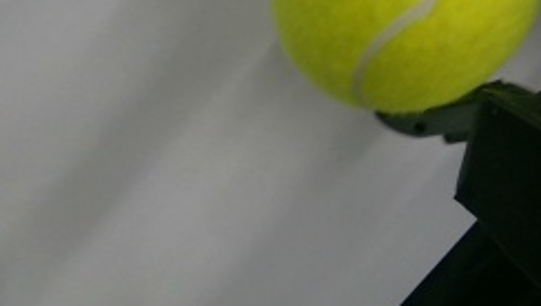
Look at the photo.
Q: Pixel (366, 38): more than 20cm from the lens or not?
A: nope
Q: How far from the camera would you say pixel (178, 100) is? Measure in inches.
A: That's 7.7in.
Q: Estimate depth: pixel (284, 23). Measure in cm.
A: Pixel (284, 23) sits about 12.5cm away.
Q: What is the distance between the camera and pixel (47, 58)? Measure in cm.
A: Pixel (47, 58) sits about 18.0cm away.
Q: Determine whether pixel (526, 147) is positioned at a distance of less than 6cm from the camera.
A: nope
